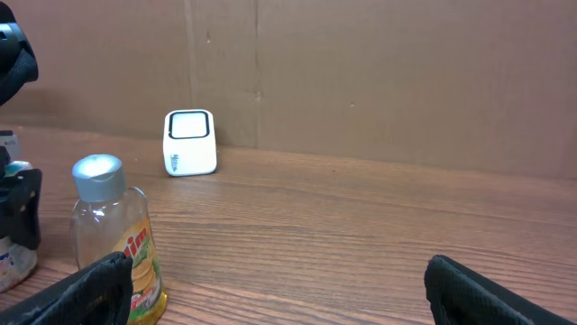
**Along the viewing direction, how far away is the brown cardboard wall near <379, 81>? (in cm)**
55.6 centimeters

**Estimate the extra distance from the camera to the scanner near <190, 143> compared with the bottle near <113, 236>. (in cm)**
29.5 centimeters

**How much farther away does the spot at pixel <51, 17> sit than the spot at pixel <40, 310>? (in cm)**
55.8 centimeters

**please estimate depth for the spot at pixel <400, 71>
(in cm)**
54.3 centimeters

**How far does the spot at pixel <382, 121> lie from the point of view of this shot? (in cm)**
58.6 centimeters

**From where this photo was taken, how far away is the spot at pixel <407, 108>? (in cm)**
56.8 centimeters

